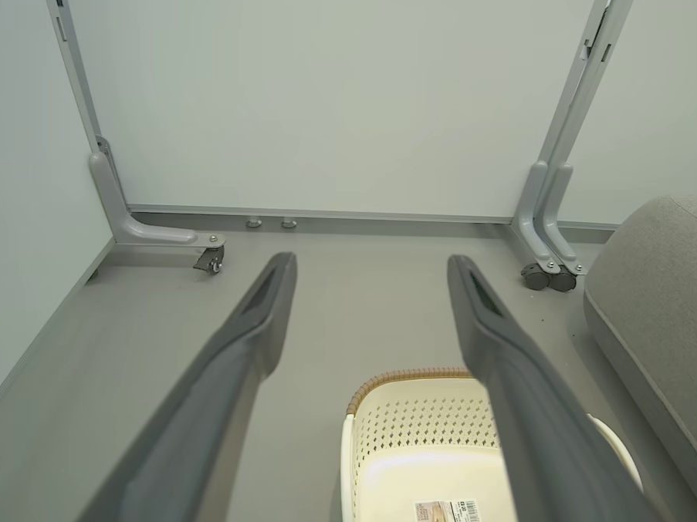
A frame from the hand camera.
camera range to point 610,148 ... 0.843 m
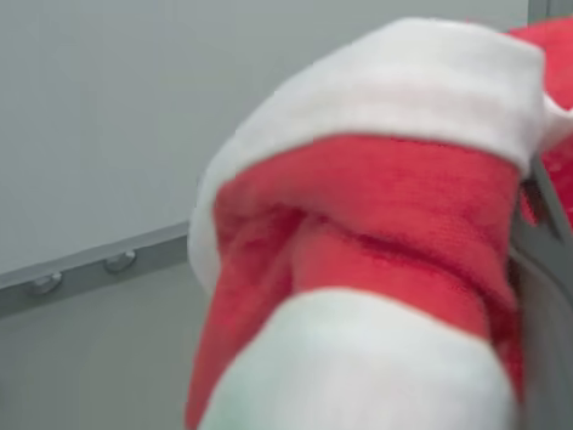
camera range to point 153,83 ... 0.688 m
